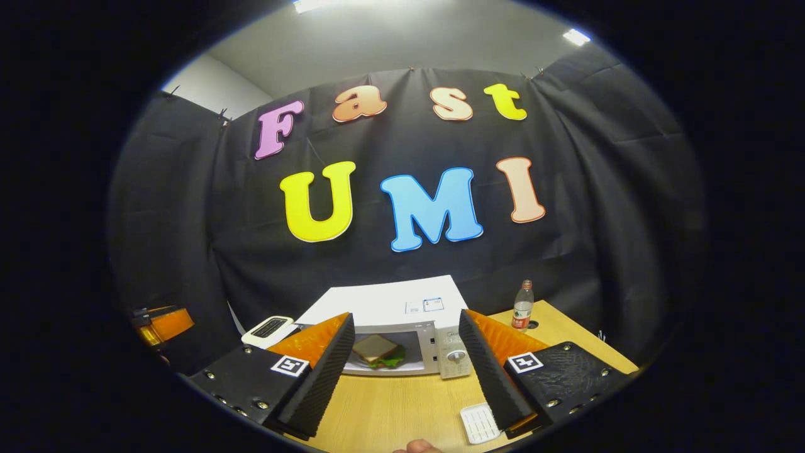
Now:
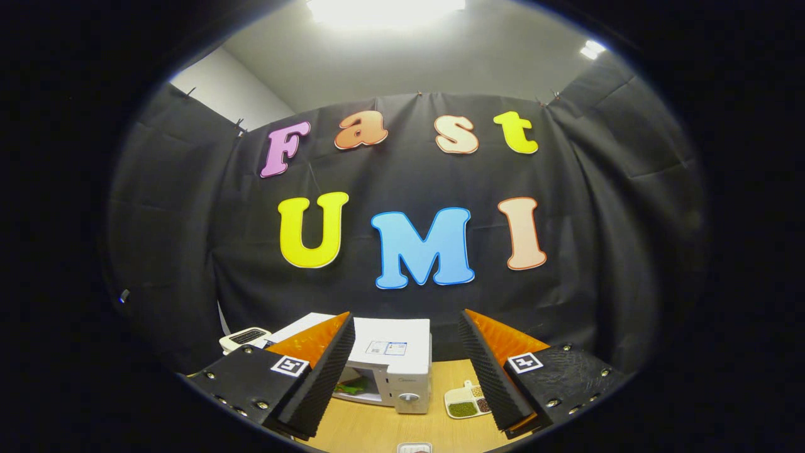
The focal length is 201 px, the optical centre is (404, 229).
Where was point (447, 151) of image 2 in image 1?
[445, 118]
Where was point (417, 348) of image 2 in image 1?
[452, 301]
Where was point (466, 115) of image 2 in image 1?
[458, 87]
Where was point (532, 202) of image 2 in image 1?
[527, 162]
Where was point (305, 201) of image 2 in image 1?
[309, 175]
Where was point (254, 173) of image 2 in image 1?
[247, 157]
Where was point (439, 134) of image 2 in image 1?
[435, 104]
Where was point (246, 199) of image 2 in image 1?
[243, 183]
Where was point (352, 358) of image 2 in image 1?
[396, 318]
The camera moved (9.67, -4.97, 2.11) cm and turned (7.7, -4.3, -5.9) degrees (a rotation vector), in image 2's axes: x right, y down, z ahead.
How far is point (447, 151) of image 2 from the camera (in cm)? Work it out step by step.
Match in image 1: (445, 118)
Lens distortion: too large to triangulate
Depth ≈ 72.5 cm
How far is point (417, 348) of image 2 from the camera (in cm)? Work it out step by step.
Match in image 1: (452, 301)
Lens distortion: too large to triangulate
Depth ≈ 38.5 cm
